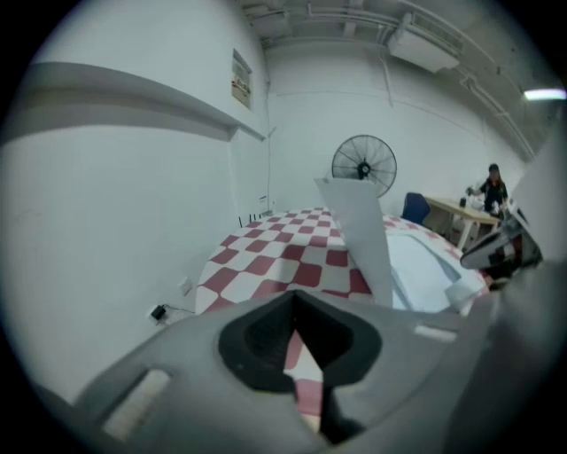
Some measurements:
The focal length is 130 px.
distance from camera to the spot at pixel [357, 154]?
1.33 metres

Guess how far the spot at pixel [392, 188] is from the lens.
1.63 metres

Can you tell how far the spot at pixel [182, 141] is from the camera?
0.61 metres

